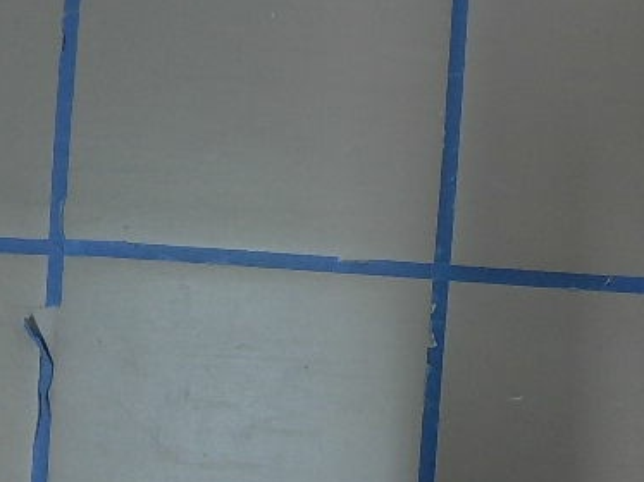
Depth to the point at column 579, row 432, please.
Answer:
It's roughly 481 mm from the lens.
Estimate the camera's range to the point at column 64, row 315.
Answer:
About 504 mm from the camera.
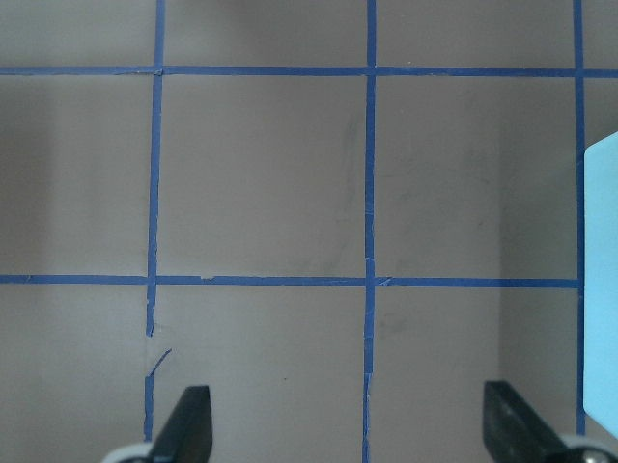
Depth to the point at column 400, row 378, please.
Answer:
It's roughly 502 mm from the lens.
Estimate the camera's range to the point at column 456, row 423.
Answer:
About 500 mm from the camera.
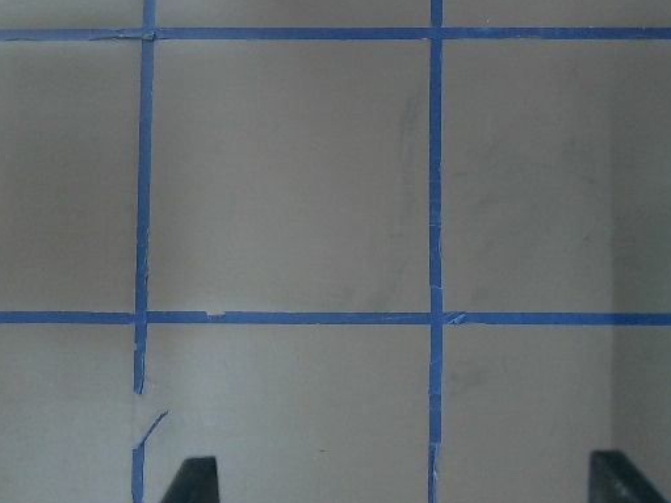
Depth to the point at column 173, row 159, please.
Answer:
It's roughly 517 mm from the lens.
Estimate the camera's range to the point at column 116, row 41.
Answer:
About 520 mm from the camera.
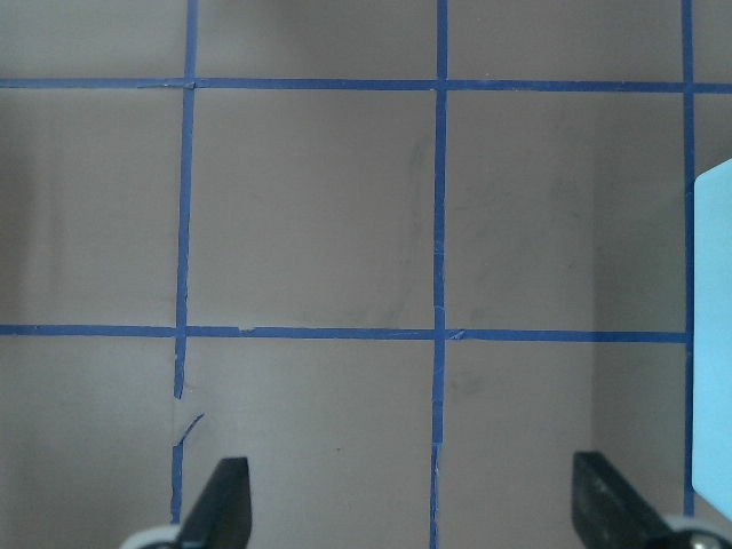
Depth to the point at column 380, row 219, please.
Answer:
It's roughly 507 mm from the lens.
Estimate the camera's range to the point at column 500, row 87.
Answer:
About 509 mm from the camera.
